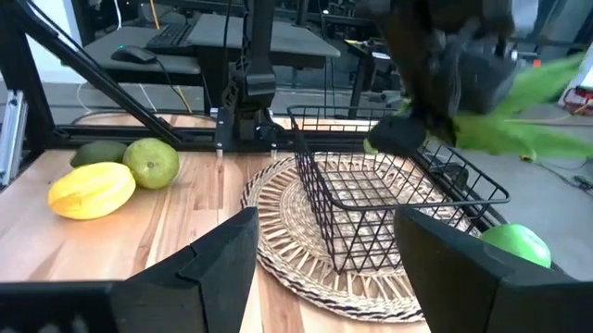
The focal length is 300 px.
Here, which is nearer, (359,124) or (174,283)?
(174,283)

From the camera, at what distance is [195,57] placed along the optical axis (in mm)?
935

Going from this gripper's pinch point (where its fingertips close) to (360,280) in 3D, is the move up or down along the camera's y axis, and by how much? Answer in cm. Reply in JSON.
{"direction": "down", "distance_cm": 12.2}

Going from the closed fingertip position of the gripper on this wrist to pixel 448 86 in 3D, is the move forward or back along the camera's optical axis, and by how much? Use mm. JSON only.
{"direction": "forward", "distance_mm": 218}

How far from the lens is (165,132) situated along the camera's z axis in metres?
0.563

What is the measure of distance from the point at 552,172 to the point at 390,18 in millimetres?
3120

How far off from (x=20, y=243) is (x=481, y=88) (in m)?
0.559

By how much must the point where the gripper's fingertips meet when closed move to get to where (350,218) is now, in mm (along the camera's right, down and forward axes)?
(64, 62, 355)

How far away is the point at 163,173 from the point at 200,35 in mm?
583

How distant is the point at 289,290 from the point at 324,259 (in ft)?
0.214

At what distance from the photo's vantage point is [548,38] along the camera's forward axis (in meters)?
4.001

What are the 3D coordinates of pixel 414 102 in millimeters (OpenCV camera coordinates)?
(139, -80, 371)

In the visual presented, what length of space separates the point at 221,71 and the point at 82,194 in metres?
0.578

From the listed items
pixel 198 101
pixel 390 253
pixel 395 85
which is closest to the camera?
pixel 390 253

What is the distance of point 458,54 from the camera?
1.023 ft

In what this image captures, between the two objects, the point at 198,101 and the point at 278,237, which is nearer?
the point at 278,237

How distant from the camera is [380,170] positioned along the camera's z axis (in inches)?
23.71

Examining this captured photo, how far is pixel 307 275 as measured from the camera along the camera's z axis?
0.365 m

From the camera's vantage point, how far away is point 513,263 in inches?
2.50

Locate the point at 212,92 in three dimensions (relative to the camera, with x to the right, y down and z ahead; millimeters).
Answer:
(-270, -223, 902)

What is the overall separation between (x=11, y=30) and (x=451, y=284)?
0.636 meters

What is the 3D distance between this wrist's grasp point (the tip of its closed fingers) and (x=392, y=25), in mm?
284

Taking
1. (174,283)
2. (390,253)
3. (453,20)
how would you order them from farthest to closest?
1. (390,253)
2. (453,20)
3. (174,283)

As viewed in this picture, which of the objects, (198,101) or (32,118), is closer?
(32,118)

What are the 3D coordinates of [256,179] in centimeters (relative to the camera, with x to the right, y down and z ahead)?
(-8.0, 2.3, 52.2)

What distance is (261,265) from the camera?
0.375m

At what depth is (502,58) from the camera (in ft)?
1.005
